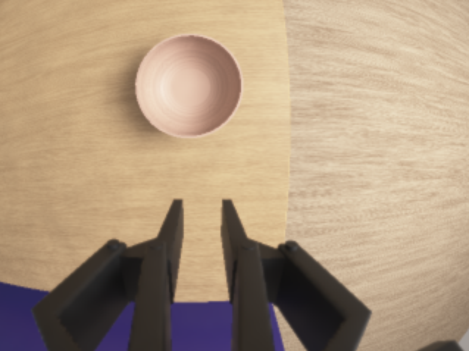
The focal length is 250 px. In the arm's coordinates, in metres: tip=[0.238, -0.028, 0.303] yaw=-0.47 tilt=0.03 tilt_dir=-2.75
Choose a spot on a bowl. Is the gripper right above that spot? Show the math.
Bowl: at (188, 85)
Going straight down, the gripper lands at: (206, 140)
Error right in the image: about -0.027 m
Error up in the image: about 0.086 m
Image right, in the arm's axes = (cos(yaw), sin(yaw)) = (cos(-0.47), sin(-0.47)) = (0.892, -0.453)
Image up, in the arm's axes = (-sin(yaw), cos(yaw)) = (0.453, 0.892)
Move = error right * image right + error up * image up = -0.027 * (0.892, -0.453) + 0.086 * (0.453, 0.892) = (0.015, 0.089) m
Goal = tip + move = (0.238, -0.028) + (0.015, 0.089) = (0.253, 0.061) m
Length of the move = sqrt(0.015^2 + 0.089^2) = 0.090 m
Lined up (within 0.02 m)? 0.090 >= 0.02, so no
